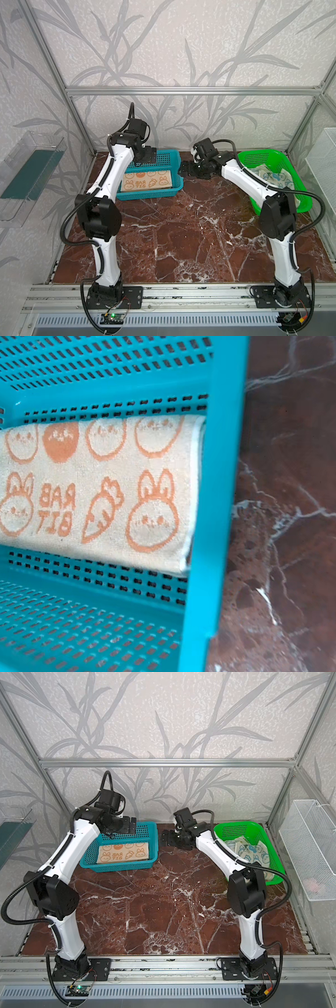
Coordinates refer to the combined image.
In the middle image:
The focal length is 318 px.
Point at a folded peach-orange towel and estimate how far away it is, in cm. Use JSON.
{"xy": [92, 489], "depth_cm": 29.9}
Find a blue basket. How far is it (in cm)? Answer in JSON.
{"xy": [225, 445], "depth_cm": 14.6}
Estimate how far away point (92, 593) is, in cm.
30.8
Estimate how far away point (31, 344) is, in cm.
27.6
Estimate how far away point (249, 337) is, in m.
0.146
